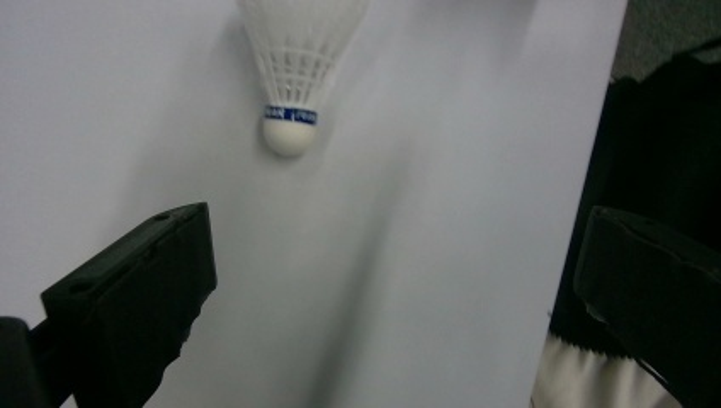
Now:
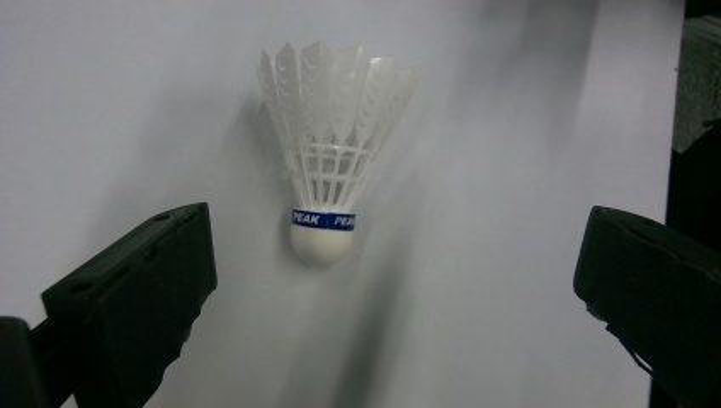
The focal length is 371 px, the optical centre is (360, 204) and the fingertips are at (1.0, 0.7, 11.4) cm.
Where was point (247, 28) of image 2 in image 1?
out of view
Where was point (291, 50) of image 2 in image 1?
out of view
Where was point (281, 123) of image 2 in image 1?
[251, 30]
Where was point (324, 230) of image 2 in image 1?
[291, 122]
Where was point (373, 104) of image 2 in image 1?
[326, 13]
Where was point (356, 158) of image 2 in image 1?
[313, 61]
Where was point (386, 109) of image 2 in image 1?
[338, 19]
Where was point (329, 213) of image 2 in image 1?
[293, 108]
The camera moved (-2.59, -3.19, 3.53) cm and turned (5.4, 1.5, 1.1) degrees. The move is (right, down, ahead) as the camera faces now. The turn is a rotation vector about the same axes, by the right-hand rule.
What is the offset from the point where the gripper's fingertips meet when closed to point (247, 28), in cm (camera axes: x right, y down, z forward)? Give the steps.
Match in image 1: out of view, so can't triangulate
Depth by eye ≈ 18.6 cm
Right of the camera = (x - centre x) · depth / focal length = (247 - 360) · 18.6 / 371 = -5.7 cm
Down from the camera = (y - centre y) · depth / focal length = (28 - 204) · 18.6 / 371 = -8.8 cm
Offset = (right, down, depth) - fingertips = (-5.7, -8.8, 18.6) - (1.0, 0.7, 11.4) = (-6.7, -9.5, 7.2) cm
Would the fingertips close on that exact spot? no
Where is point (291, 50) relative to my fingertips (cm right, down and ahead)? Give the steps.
Match in image 1: out of view, so can't triangulate
Depth by eye ≈ 12.9 cm
Right of the camera = (x - centre x) · depth / focal length = (291 - 360) · 12.9 / 371 = -2.4 cm
Down from the camera = (y - centre y) · depth / focal length = (50 - 204) · 12.9 / 371 = -5.4 cm
Offset = (right, down, depth) - fingertips = (-2.4, -5.4, 12.9) - (1.0, 0.7, 11.4) = (-3.4, -6.1, 1.5) cm
Would the fingertips close on that exact spot? no
